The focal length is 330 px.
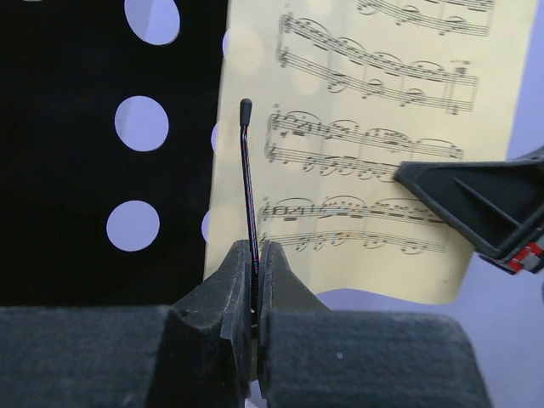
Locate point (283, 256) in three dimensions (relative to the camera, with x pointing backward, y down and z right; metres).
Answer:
(-0.121, 0.017, 0.003)

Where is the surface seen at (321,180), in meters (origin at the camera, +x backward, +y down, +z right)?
(-0.202, -0.017, 0.028)

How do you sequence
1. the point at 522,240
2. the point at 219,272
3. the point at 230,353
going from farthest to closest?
the point at 522,240 > the point at 219,272 > the point at 230,353

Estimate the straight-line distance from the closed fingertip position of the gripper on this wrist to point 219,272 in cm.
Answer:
4.7

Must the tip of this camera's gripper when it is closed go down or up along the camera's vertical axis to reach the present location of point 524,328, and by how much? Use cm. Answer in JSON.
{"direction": "down", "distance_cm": 14.9}

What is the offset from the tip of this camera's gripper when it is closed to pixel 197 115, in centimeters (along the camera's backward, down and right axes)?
(-0.8, -6.3, -3.0)

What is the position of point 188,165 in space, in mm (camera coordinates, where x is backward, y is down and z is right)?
(-158, -20, -41)

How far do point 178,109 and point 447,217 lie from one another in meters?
0.183

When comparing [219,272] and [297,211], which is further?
[297,211]

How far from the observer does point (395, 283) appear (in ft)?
0.776

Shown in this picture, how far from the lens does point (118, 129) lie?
0.450ft

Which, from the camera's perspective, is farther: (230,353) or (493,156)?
(493,156)

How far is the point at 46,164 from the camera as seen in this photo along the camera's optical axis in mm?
123

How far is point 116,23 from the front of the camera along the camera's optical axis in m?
0.132

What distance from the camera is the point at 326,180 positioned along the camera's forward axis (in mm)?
204

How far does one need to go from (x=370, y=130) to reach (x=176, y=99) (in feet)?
0.405

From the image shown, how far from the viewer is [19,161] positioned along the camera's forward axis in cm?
11.8

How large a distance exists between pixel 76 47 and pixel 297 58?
4.04 inches

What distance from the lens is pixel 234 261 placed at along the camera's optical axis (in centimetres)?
11.4

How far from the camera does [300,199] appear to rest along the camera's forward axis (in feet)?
0.637

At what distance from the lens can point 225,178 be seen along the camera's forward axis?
0.560ft

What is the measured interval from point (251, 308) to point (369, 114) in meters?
0.154

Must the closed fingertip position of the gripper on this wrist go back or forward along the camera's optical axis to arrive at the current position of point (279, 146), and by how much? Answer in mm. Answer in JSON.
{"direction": "forward", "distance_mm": 32}

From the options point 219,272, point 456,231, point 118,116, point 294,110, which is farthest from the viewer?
point 456,231

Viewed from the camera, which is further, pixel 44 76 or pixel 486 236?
pixel 486 236

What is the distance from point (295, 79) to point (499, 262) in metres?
0.173

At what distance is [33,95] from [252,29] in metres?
0.098
